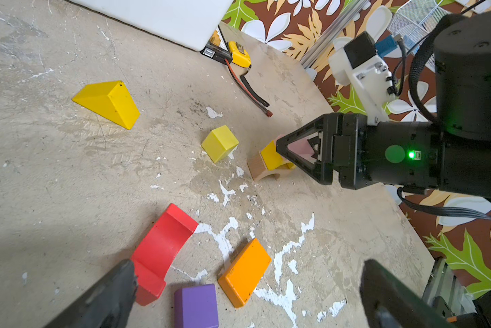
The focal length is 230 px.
Q: To separate the red arch at [162, 250] from the gripper, is it good advice to move the red arch at [162, 250] toward the camera image's right? Answer in JSON.
A: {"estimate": "no"}
Q: Is the red arch at [162, 250] more or less of a hazard to an arm working on the left side of the view than to one on the right? Answer in JSON.
A: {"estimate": "more"}
Q: Which side of the photo, top or bottom, should a crop start from so that the red arch at [162, 250] disappears before the plain wood arch at [259, 166]? Answer in JSON.
A: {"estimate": "bottom"}
